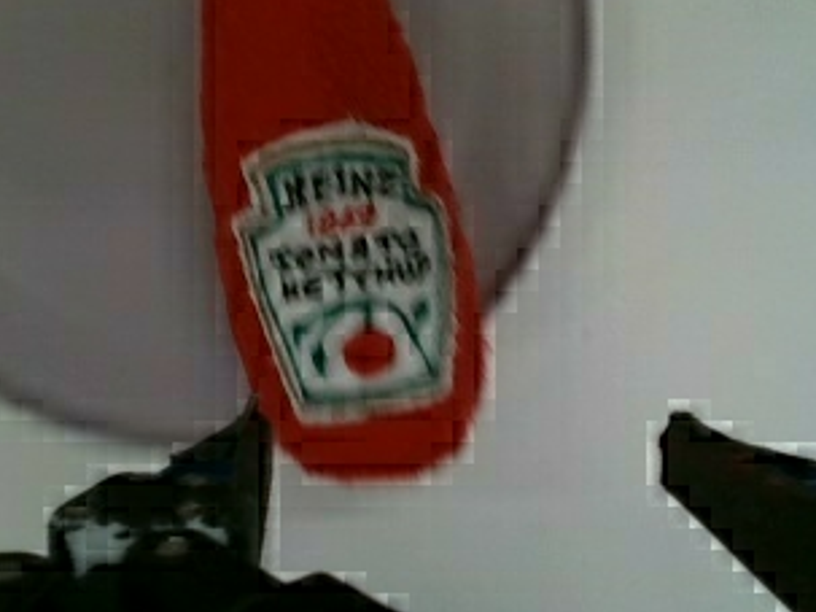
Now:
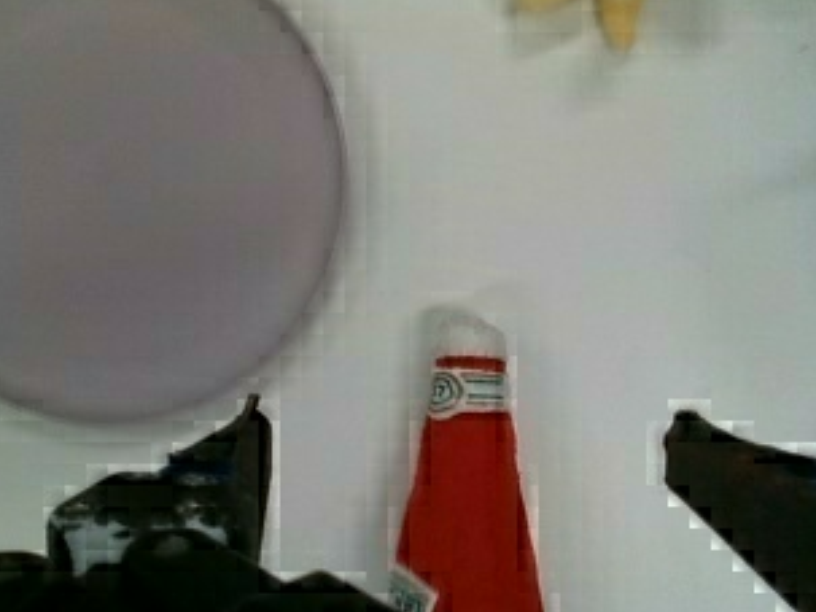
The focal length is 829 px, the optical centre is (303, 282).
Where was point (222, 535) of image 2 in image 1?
on the gripper
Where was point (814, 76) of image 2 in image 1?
out of view
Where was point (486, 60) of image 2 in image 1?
out of view
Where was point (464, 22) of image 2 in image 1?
out of view
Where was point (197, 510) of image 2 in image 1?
on the gripper
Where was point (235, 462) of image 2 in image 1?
on the gripper
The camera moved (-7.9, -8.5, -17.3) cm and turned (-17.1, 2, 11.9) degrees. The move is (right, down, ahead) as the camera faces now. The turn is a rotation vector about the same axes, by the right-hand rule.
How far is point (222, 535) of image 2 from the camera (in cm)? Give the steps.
Match in image 1: it moves with the camera, so can't triangulate
Depth by eye ≈ 10.9 cm
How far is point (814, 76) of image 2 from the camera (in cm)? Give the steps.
Match in image 1: out of view, so can't triangulate
Depth by eye ≈ 40.2 cm
